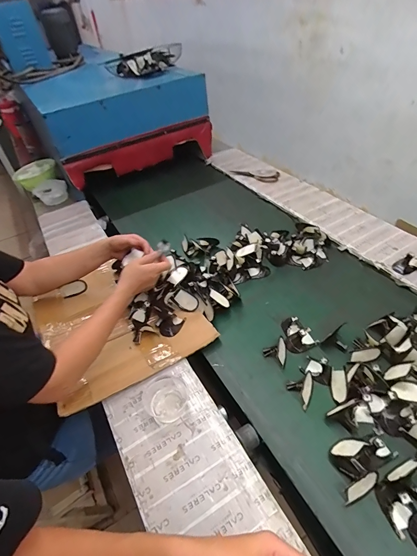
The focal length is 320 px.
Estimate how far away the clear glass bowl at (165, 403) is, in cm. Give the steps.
Edge pixels: (165, 375), (165, 424)
True size ≈ 9.8 cm
Apparent size = 424 - 375 = 49 px
Distance = focal length * true size / apparent size = 320 * 9.8 / 49 = 64.0 cm
